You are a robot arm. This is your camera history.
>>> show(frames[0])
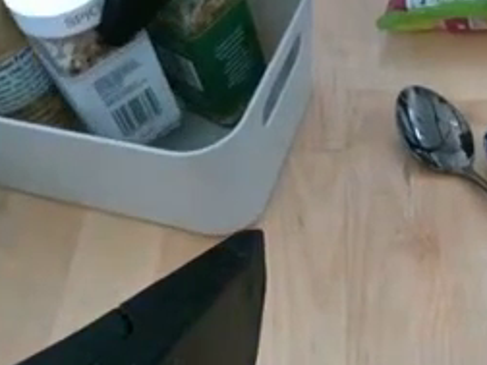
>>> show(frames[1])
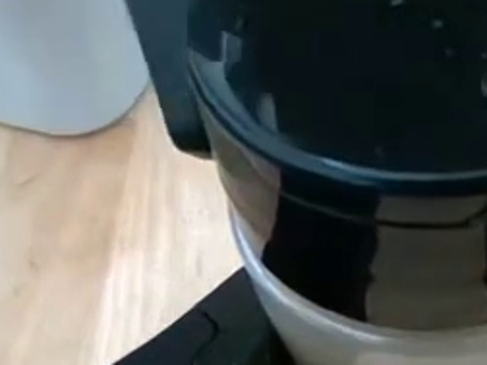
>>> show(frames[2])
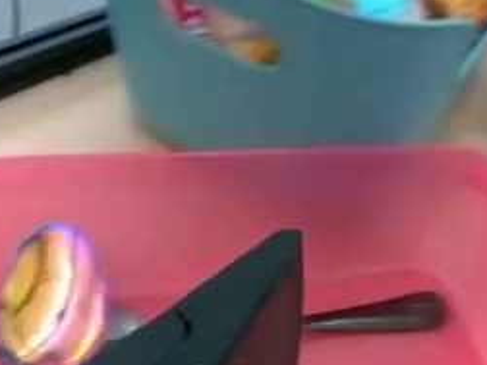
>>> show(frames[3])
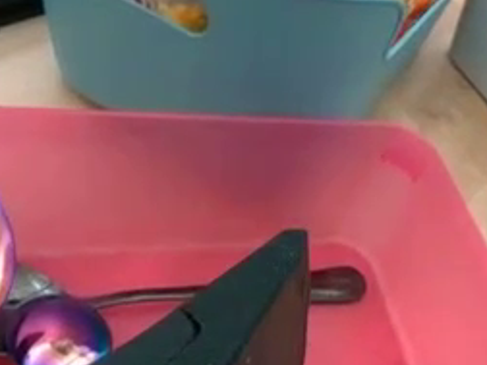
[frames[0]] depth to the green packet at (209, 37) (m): 0.32
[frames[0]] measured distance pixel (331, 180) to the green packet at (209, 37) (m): 0.10
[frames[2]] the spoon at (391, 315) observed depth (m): 0.26
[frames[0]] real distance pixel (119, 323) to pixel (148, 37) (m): 0.24
